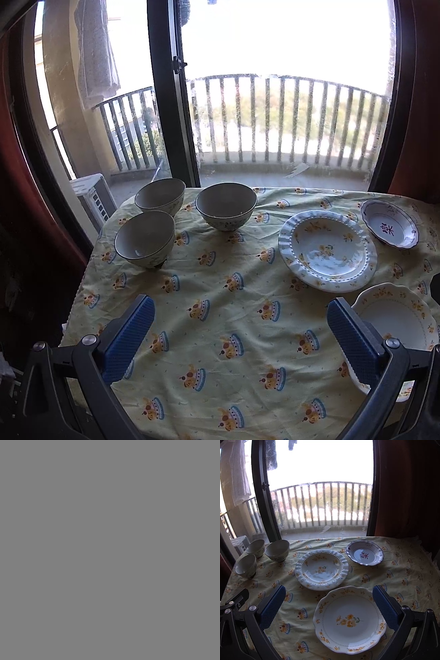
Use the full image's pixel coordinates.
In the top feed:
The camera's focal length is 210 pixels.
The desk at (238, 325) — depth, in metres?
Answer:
0.293 m.
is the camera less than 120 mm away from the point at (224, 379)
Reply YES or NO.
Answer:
NO.
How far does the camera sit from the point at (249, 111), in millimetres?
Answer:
621 mm.
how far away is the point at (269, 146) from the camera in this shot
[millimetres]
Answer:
693 mm.
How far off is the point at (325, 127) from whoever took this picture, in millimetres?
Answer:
604 mm.
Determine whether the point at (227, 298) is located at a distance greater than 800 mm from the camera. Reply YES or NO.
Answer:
NO.
